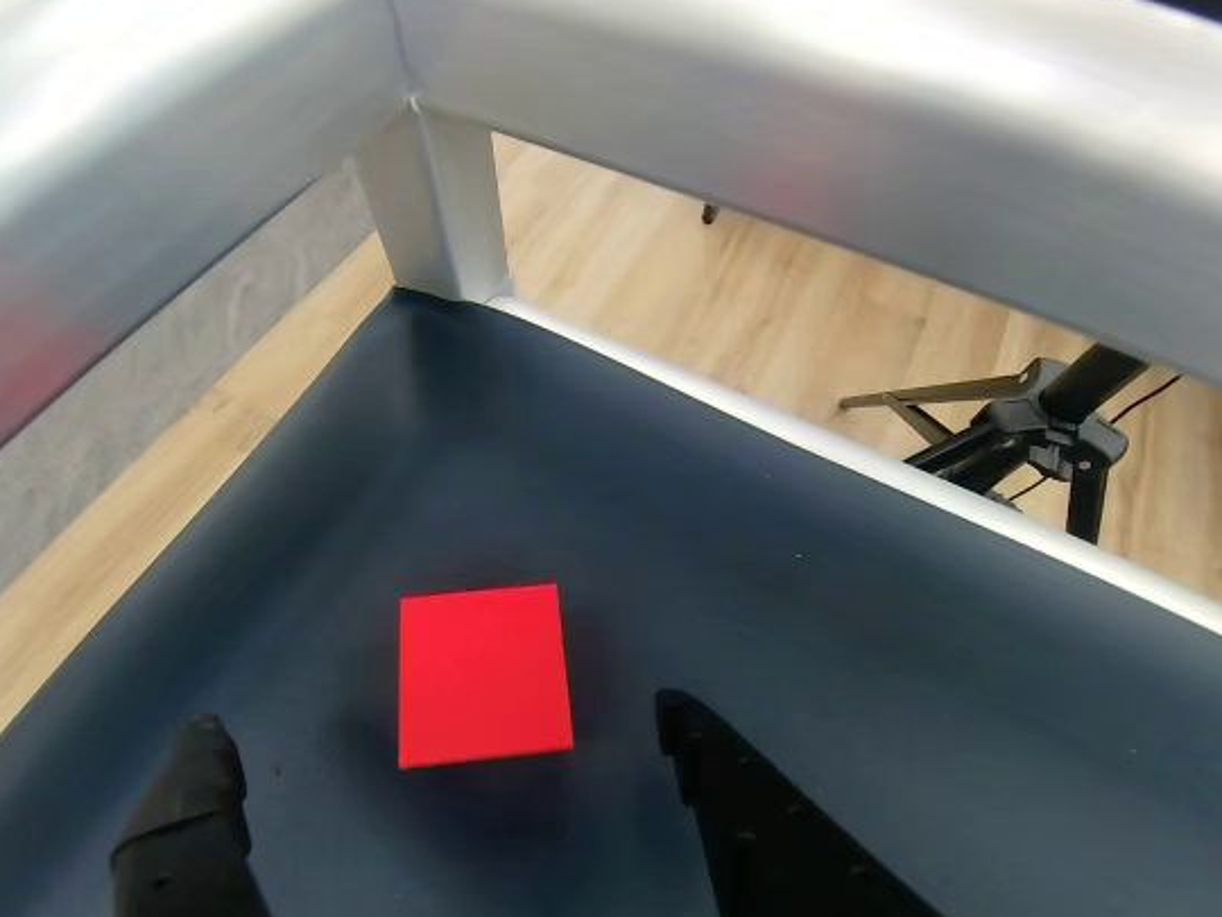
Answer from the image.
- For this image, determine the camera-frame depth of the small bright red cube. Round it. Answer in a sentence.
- The z-distance from the camera to the small bright red cube is 10 cm.
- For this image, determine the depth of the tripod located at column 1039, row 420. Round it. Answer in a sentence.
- The z-distance from the camera to the tripod located at column 1039, row 420 is 40 cm.
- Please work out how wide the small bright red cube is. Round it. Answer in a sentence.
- Edge to edge, the small bright red cube spans 3 cm.
